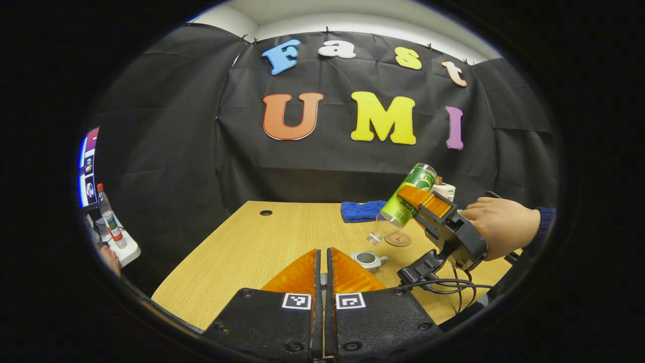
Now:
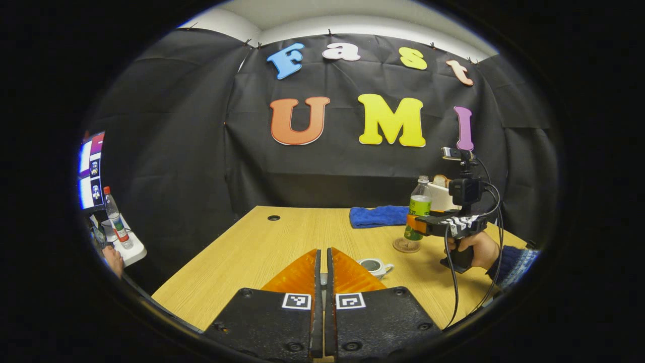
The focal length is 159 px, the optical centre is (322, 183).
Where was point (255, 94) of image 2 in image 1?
[248, 88]
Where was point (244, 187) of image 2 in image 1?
[235, 182]
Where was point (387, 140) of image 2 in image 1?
[378, 137]
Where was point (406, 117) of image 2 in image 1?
[398, 115]
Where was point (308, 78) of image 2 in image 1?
[302, 74]
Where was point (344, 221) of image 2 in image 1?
[336, 216]
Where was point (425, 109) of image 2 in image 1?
[416, 108]
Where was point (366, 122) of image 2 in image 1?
[358, 119]
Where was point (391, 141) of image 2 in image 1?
[382, 138]
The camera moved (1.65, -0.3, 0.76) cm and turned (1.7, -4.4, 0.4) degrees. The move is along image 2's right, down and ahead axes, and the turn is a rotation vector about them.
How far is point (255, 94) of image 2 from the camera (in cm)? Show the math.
In image 1: (248, 88)
Lens distortion: too large to triangulate
Depth ≈ 71.8 cm
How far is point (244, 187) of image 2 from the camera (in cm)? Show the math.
In image 1: (235, 182)
Lens distortion: too large to triangulate
Depth ≈ 78.6 cm
